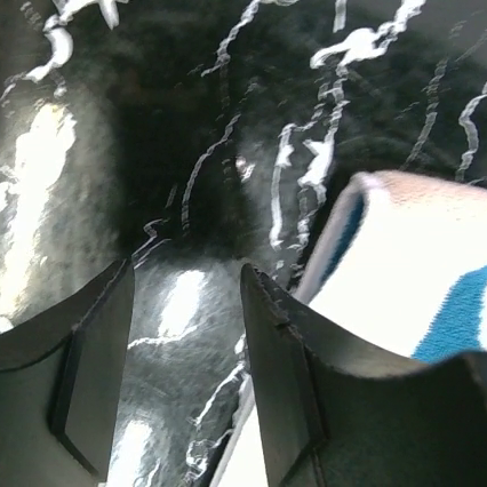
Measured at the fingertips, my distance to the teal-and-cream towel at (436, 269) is 9 cm.
